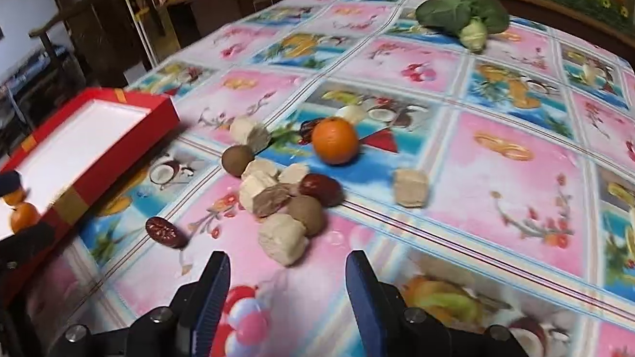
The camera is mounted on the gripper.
Does the orange near (x=333, y=137) stretch wider than 0.073 metres? True or false?
Answer:
False.
closer to camera: the red-rimmed white tray or the orange near (x=333, y=137)?
Answer:
The orange, I think.
